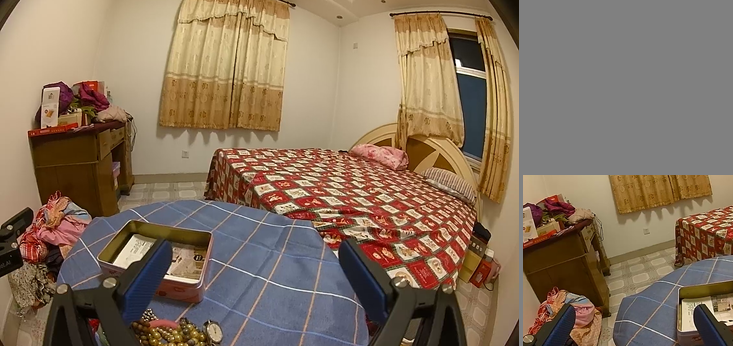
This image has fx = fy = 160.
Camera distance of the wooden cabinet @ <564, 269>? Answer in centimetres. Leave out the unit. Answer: 118.2
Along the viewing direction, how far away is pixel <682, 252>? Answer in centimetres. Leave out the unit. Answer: 160.4
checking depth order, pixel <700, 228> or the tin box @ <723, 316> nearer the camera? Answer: tin box @ <723, 316>
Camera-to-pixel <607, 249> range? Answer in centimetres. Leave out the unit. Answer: 241.8
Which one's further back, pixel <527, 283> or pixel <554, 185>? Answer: pixel <554, 185>
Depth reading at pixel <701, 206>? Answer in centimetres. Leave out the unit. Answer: 229.1
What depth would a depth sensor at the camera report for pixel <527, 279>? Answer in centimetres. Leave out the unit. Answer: 117.4
